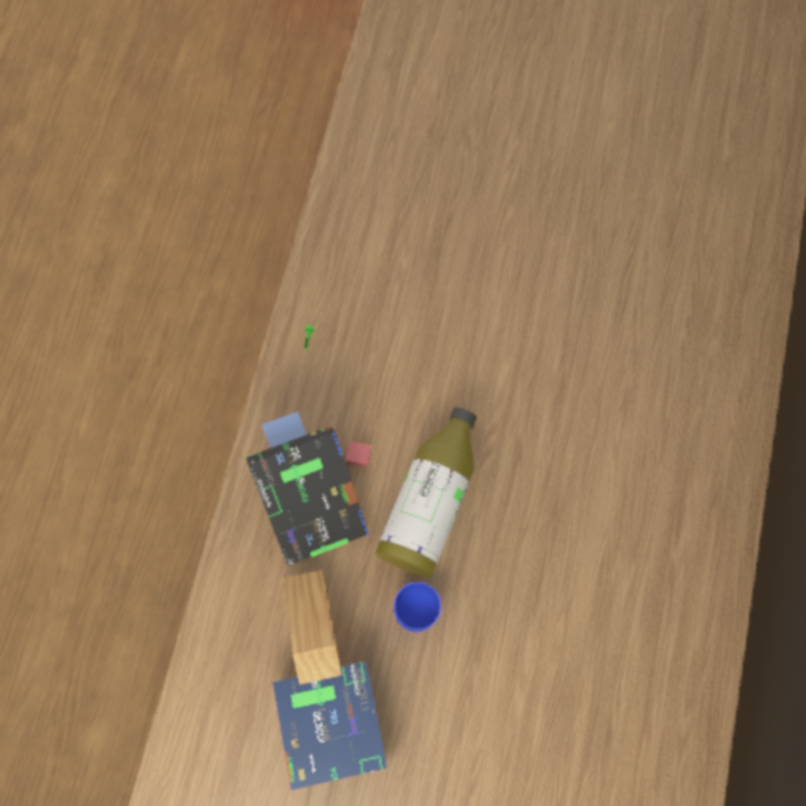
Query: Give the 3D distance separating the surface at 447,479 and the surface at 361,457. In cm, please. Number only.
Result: 11.5
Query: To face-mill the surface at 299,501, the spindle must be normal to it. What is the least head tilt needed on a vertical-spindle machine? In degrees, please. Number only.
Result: 46
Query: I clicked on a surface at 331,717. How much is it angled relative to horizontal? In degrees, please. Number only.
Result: 0
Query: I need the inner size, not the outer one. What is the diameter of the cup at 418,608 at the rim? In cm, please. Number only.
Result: 4.9
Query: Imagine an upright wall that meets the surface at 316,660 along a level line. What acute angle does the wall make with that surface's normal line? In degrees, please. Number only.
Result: 47
